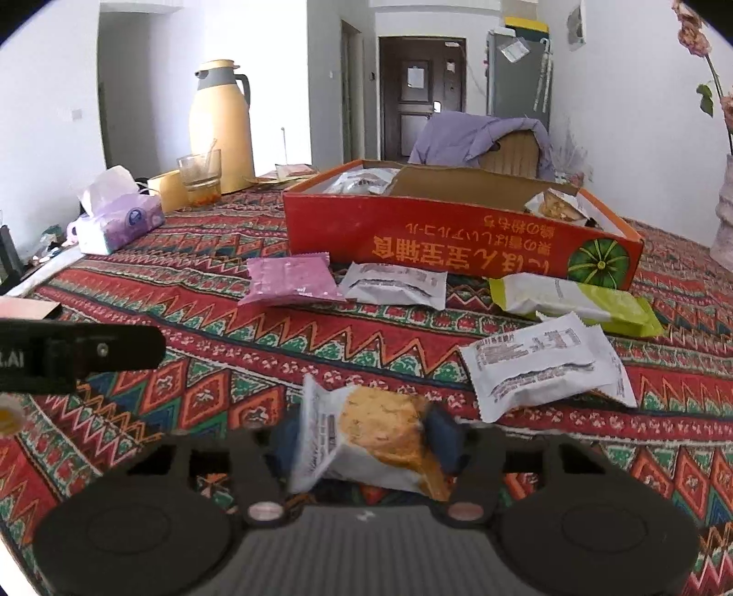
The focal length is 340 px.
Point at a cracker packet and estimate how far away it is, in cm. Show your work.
Pixel: (367, 282)
Opposite edges: (341, 280), (445, 290)
Size in the image = √((445 - 341)² + (290 - 280)²) = 104 px
Real size ≈ 8.3 cm
Depth = focal length · real size / size in the image = 340 · 8.3 / 104 = 27.1 cm
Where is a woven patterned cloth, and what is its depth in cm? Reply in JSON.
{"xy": [235, 367], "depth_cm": 20.4}
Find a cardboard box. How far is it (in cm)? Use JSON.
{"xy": [454, 220], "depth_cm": 25.8}
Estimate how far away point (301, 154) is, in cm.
258.2
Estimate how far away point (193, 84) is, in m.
2.289
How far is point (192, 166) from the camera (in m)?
0.504
